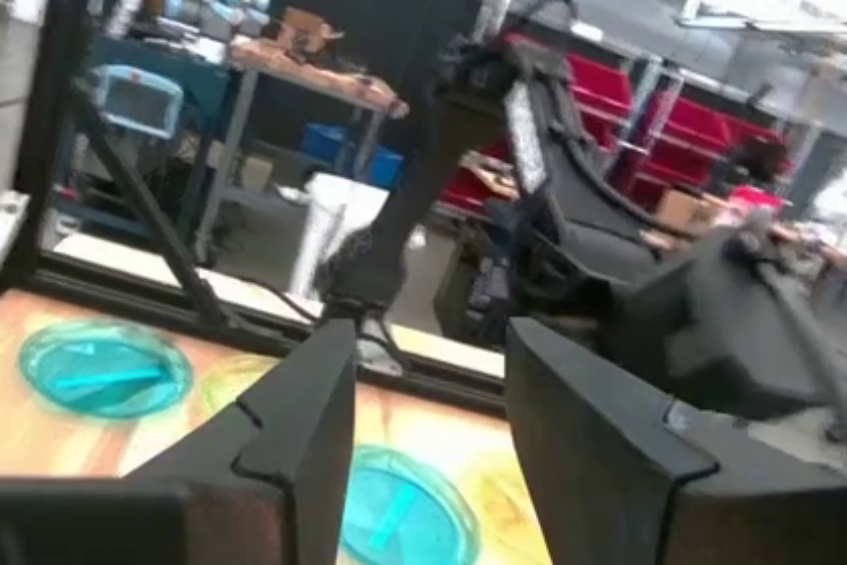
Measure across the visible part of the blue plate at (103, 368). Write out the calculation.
True size: about 15.0 cm
Edges: (21, 370), (190, 370)
Size in the image = 190 - 21 = 169 px
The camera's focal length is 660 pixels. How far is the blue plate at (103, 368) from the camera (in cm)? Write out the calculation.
Depth = focal length * true size / size in the image = 660 * 15.0 / 169 = 58.6 cm
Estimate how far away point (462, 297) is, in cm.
310.3
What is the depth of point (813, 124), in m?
4.878
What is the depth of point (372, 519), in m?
0.543
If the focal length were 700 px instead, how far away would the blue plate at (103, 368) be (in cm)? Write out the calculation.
Depth = focal length * true size / size in the image = 700 * 15.0 / 169 = 62.1 cm
